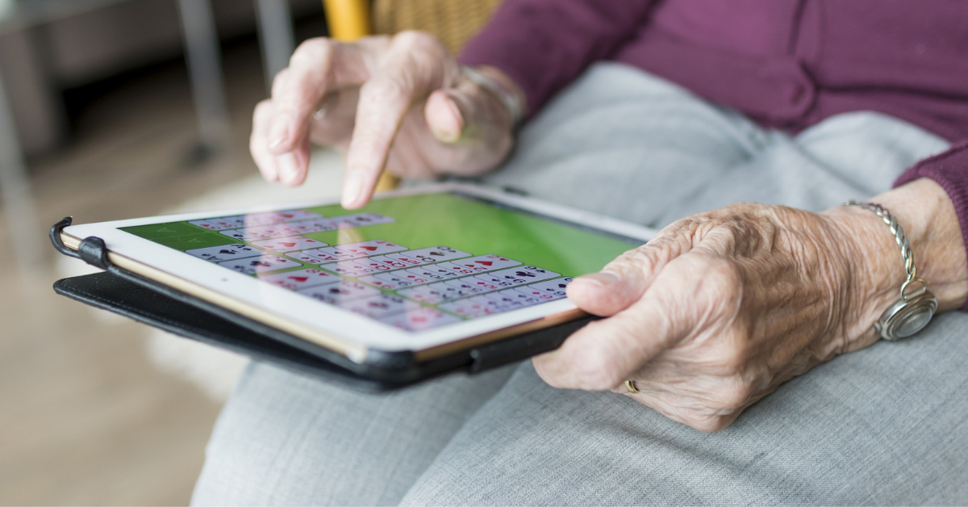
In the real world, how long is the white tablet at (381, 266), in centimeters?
about 27.4 centimeters
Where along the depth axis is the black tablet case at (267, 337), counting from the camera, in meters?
about 0.435 meters
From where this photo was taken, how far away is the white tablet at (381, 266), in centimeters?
about 50.2 centimeters
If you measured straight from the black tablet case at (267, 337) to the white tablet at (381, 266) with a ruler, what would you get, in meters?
about 0.083 meters
